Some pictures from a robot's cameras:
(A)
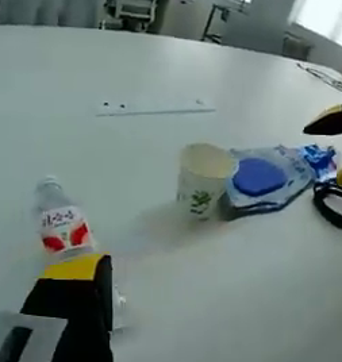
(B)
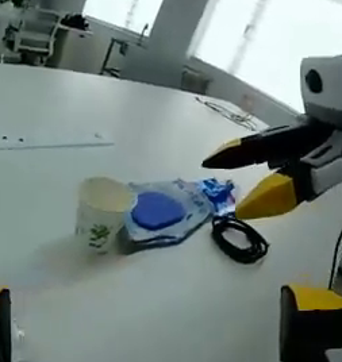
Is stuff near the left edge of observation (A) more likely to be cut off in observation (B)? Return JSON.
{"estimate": "yes"}
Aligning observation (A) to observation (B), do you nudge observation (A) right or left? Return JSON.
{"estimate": "left"}
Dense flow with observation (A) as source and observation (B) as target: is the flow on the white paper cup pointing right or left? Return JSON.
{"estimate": "left"}
